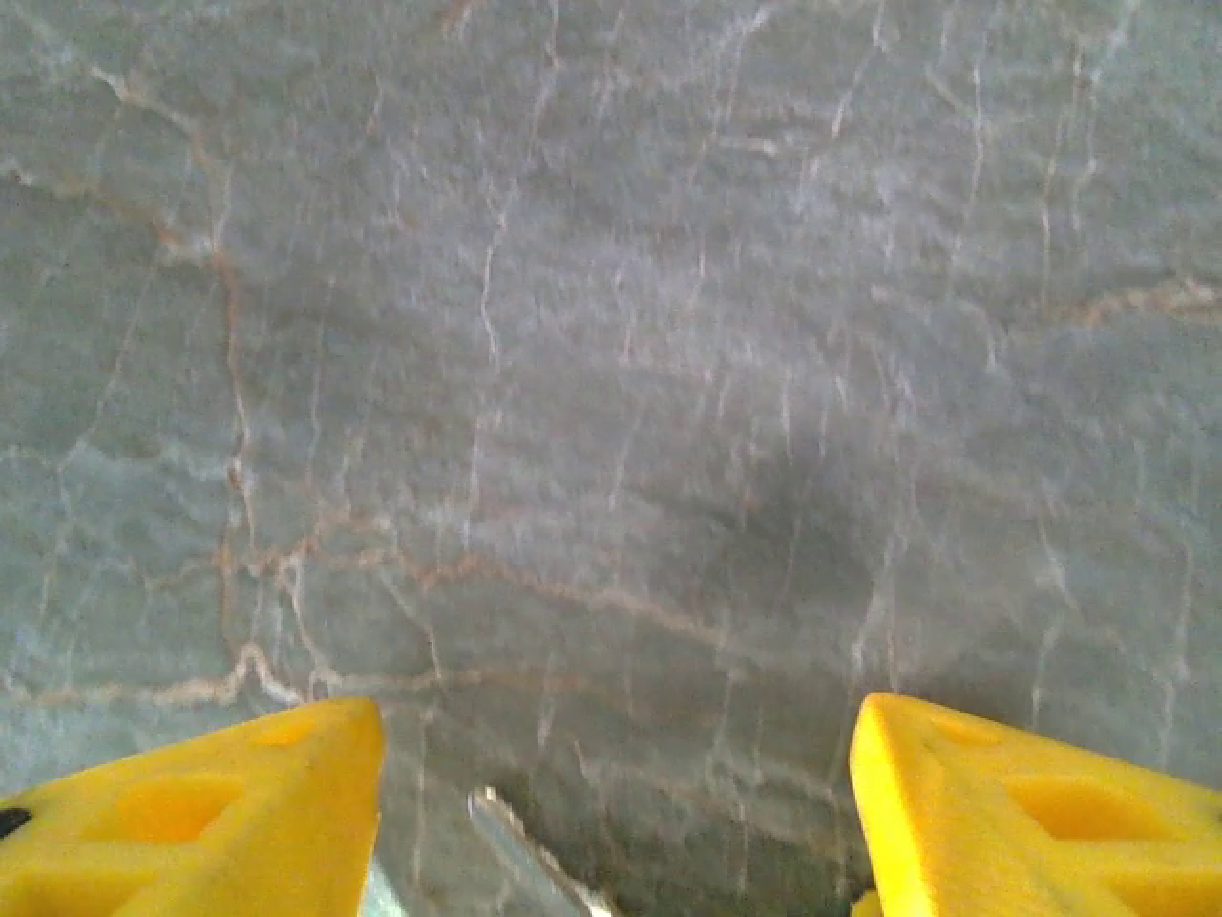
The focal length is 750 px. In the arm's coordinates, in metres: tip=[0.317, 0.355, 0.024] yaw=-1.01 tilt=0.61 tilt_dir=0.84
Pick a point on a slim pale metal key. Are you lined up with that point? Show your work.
Slim pale metal key: at (518, 853)
Where the gripper would land if lowered straight down: (630, 722)
Error right in the image ≈ -0.016 m
Error up in the image ≈ -0.018 m
Image right, in the arm's axes = (cos(yaw), sin(yaw)) = (cos(-1.01), sin(-1.01)) = (0.532, -0.847)
Image up, in the arm's axes = (-sin(yaw), cos(yaw)) = (0.847, 0.532)
Move = error right · image right + error up · image up = -0.016 · (0.532, -0.847) + (-0.018) · (0.847, 0.532) = (-0.024, 0.004) m
New position = tip + move = (0.317, 0.355) + (-0.024, 0.004) = (0.293, 0.359) m
Distance to move = √((-0.024)² + 0.004²) = 0.024 m
Lined up (within 0.02 m)? 0.024 ≥ 0.02, so no
